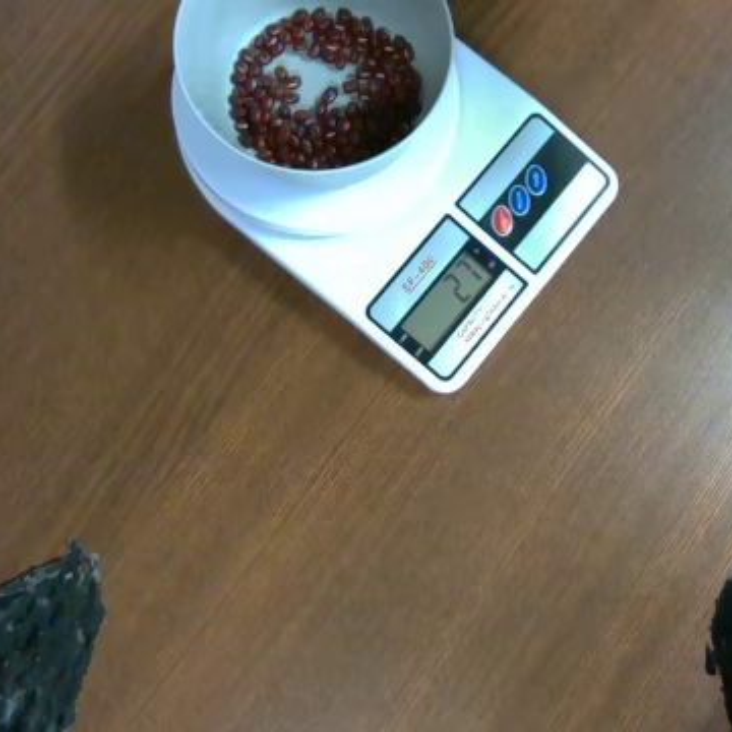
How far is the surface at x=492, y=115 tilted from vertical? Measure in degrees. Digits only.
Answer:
87
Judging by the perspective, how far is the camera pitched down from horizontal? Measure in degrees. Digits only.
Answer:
82
